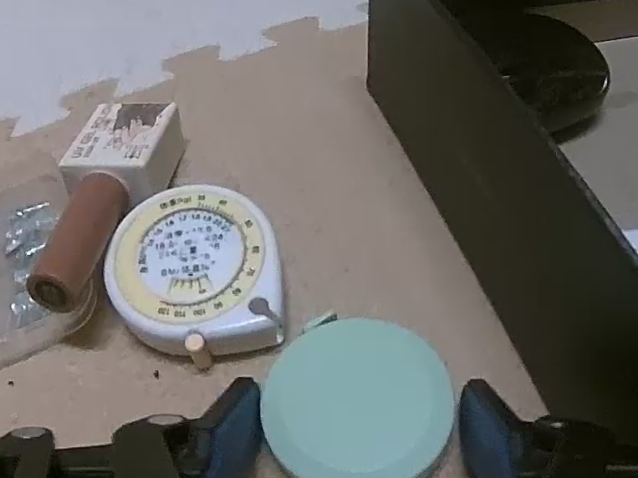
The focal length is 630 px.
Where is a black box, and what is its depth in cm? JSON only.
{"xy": [497, 174], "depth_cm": 15.6}
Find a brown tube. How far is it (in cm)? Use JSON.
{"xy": [70, 247], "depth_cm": 16.1}
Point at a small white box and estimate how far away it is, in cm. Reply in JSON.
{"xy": [130, 139], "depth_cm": 19.0}
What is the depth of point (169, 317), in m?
0.163
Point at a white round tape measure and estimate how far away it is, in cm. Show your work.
Pixel: (195, 268)
Opposite edges: (111, 301), (279, 250)
Size in pixels = sqrt((279 - 111)**2 + (301 - 250)**2) = 176 px
Actual size ~ 5.0 cm
Distance from the camera = focal length * actual size / size in pixels = 630 * 5.0 / 176 = 17.9 cm
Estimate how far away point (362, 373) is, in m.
0.153
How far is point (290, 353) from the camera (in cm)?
15.7
